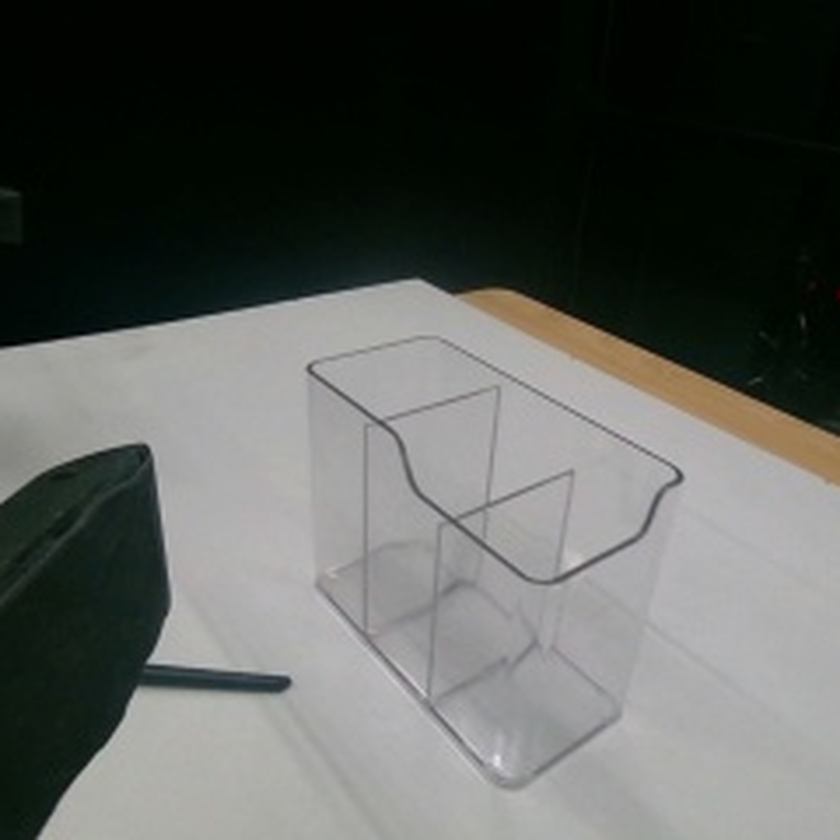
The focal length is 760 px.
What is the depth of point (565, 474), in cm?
26.1
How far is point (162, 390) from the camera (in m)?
0.474
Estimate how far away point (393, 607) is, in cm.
27.1
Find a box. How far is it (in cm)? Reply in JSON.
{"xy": [530, 621], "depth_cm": 20.8}
